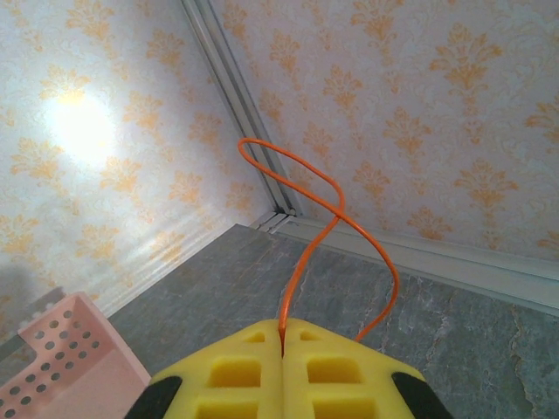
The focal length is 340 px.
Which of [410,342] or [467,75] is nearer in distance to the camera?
[410,342]

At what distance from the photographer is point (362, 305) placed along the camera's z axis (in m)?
0.306

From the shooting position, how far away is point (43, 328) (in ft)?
1.137

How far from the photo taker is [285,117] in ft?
1.647

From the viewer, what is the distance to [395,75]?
339 mm

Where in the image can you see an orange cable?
[336,211]

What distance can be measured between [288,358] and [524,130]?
30.5 centimetres

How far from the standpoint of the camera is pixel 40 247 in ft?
1.371

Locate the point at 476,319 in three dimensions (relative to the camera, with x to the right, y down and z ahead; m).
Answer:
(0.142, 0.083, 0.248)

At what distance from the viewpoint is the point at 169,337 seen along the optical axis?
0.375m

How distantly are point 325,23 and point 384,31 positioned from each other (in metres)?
0.073

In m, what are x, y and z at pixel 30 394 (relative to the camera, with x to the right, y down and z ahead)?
(-0.254, 0.189, 0.341)

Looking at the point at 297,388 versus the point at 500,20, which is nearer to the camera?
the point at 297,388

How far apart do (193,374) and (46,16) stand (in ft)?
1.628

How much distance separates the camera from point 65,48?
41.3 centimetres

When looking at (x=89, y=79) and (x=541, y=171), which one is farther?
(x=89, y=79)

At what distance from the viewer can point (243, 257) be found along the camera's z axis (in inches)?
18.35

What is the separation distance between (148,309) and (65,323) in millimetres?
103
